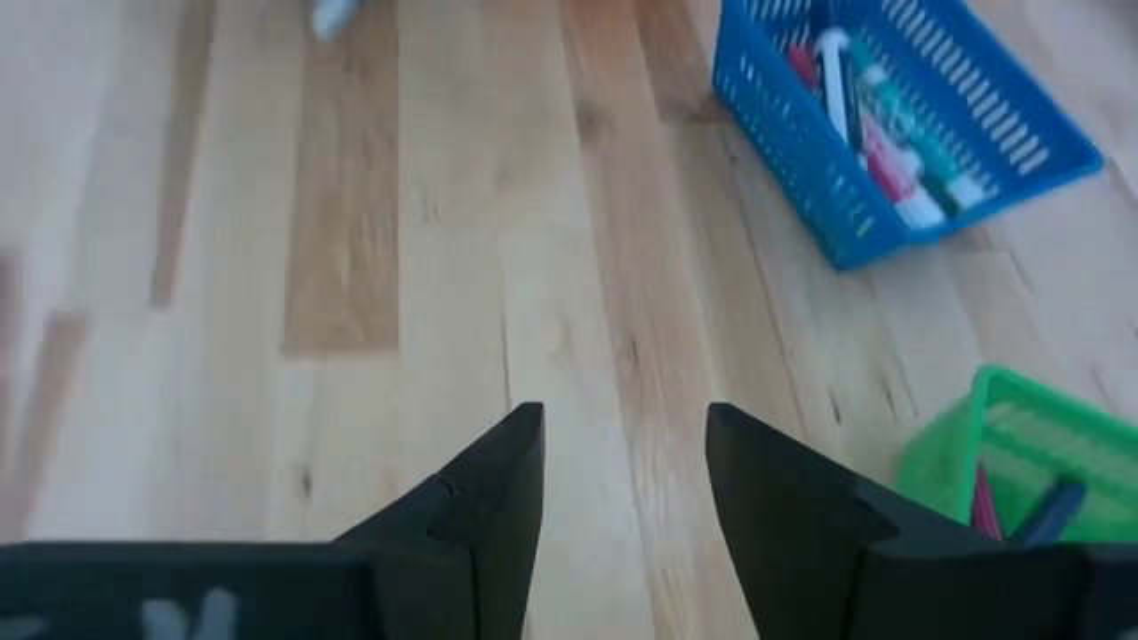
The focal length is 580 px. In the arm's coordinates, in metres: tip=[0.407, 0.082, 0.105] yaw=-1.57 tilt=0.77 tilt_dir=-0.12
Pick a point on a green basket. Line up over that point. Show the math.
Green basket: at (1041, 436)
Spot straight below the gripper: (564, 495)
Gap right in the image ≈ 0.170 m
Gap up in the image ≈ 0.019 m
Image right, in the arm's axes = (cos(yaw), sin(yaw)) = (cos(-1.57), sin(-1.57)) = (0.001, -1.000)
Image up, in the arm's axes = (-sin(yaw), cos(yaw)) = (1.000, 0.001)
Move = gap right × image right + gap up × image up = 0.170 × (0.001, -1.000) + 0.019 × (1.000, 0.001) = (0.019, -0.170) m
Target = tip + move = (0.407, 0.082) + (0.019, -0.170) = (0.426, -0.088) m
Distance to move = √(0.019² + (-0.170)²) = 0.171 m
Lined up to begin with (within 0.02 m)? 0.171 ≥ 0.02, so no
